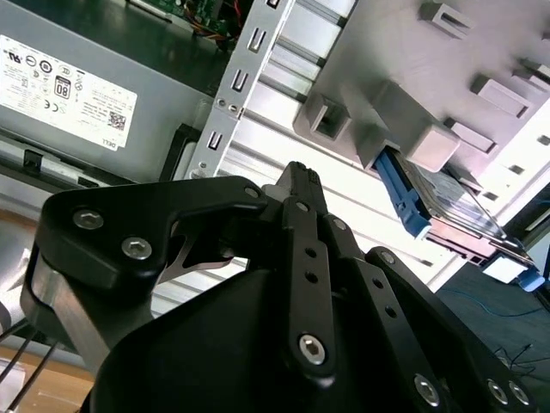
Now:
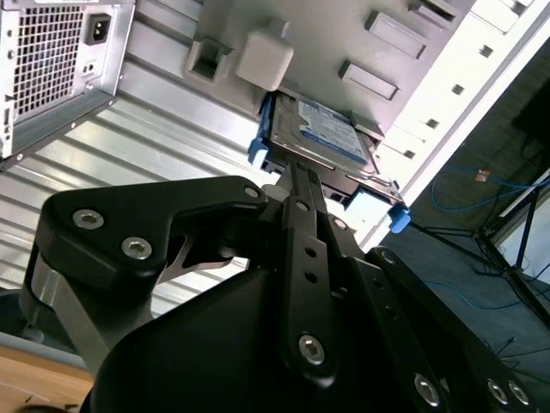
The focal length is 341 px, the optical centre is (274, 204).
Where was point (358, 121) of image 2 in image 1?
[461, 174]
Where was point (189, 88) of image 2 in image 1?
[299, 140]
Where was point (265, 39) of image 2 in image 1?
[440, 133]
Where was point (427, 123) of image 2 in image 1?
[511, 169]
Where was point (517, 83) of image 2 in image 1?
hidden
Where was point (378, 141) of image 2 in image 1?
[477, 191]
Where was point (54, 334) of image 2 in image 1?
on the gripper
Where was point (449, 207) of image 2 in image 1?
hidden
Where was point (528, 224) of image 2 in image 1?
out of view
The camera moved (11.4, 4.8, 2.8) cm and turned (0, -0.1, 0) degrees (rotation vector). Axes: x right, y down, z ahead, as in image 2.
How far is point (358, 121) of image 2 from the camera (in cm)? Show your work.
Match in image 1: (461, 174)
Lens distortion: small
Without the rotation = (461, 174) rotated by (0, 0.1, 0) degrees = (462, 174)
Disparity in x = 462 - 358 = 104 px
Pixels from centre = 462 - 274 = 188 px
Depth = (focal length * move right - pixels from centre * move ahead) / disparity = (341 * 11.4 - 188 * 2.8) / 104 = (3887.4 - 526.4) / 104 = 3361 / 104 = 32.3 cm
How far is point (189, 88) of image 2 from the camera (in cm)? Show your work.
Match in image 1: (299, 140)
Lens distortion: small
Without the rotation = (299, 140) rotated by (0, 0.1, 0) degrees = (300, 140)
Disparity in x = 300 - 189 = 111 px
Pixels from centre = 300 - 274 = 26 px
Depth = (focal length * move right - pixels from centre * move ahead) / disparity = (341 * 11.4 - 26 * 2.8) / 111 = (3887.4 - 72.8) / 111 = 3814.6 / 111 = 34.4 cm
